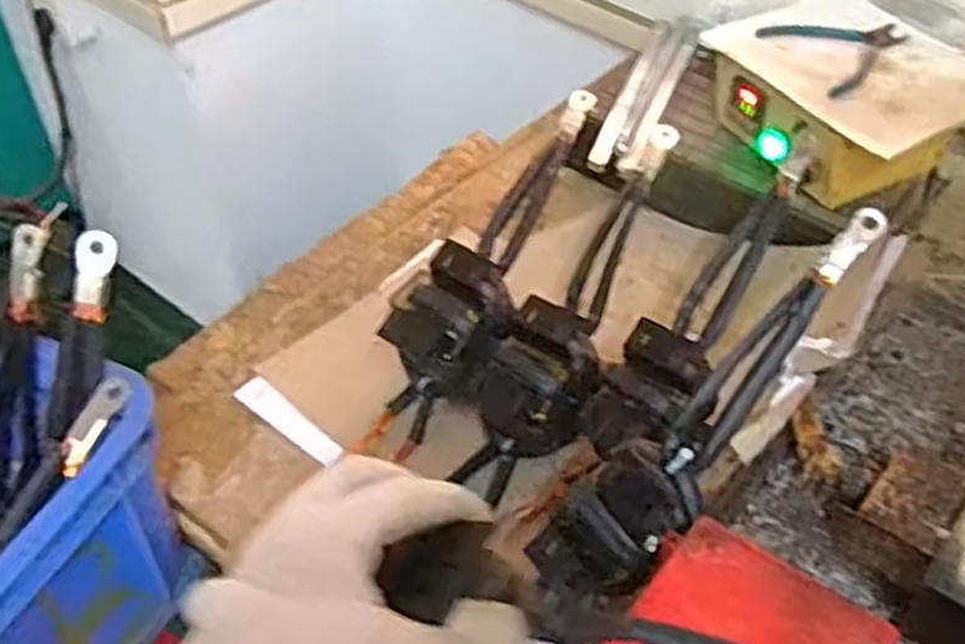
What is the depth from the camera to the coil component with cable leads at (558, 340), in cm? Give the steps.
Opposite edges: (635, 169), (500, 502)
Actual span parallel to the image plane ≈ 30.4 cm
Span in pixels = √((635 − 500)² + (502 − 169)²) = 359 px
Focal length ≈ 970 px
Depth = focal length × actual span ÷ span in pixels = 970 × 30.4 ÷ 359 = 82.1 cm
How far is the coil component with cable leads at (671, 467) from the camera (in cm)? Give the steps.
Opposite edges: (869, 206), (553, 601)
Actual span parallel to the image plane ≈ 34.2 cm
Span in pixels = √((869 − 553)² + (601 − 206)²) = 506 px
Depth = focal length × actual span ÷ span in pixels = 970 × 34.2 ÷ 506 = 65.6 cm
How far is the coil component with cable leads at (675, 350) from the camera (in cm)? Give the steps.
Opposite edges: (805, 146), (599, 456)
Actual span parallel to the image plane ≈ 30.2 cm
Span in pixels = √((805 − 599)² + (456 − 146)²) = 372 px
Depth = focal length × actual span ÷ span in pixels = 970 × 30.2 ÷ 372 = 78.7 cm
